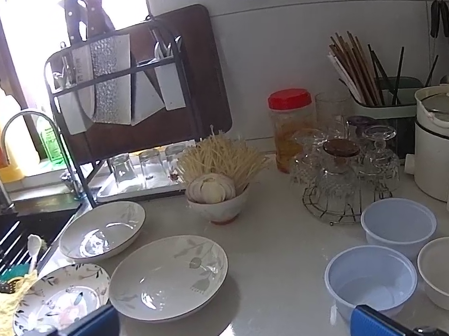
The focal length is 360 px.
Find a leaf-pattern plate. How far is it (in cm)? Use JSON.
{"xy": [169, 276], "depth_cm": 55.4}
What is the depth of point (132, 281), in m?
0.54
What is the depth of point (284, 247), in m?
0.58
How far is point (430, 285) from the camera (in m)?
0.39
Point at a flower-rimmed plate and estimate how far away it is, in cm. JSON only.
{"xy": [70, 295], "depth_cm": 55.5}
